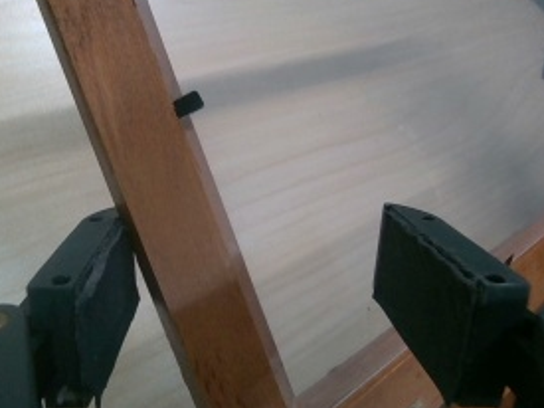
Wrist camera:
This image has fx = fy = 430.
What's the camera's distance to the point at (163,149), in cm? Approx. 8.7 cm.
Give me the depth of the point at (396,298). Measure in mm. Approx. 89 mm.
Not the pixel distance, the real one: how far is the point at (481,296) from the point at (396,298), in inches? Approx. 0.9 in.
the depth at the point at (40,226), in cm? Approx. 15.0 cm.
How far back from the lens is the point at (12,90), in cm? Approx. 17.2 cm.
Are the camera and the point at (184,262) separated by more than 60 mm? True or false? True.
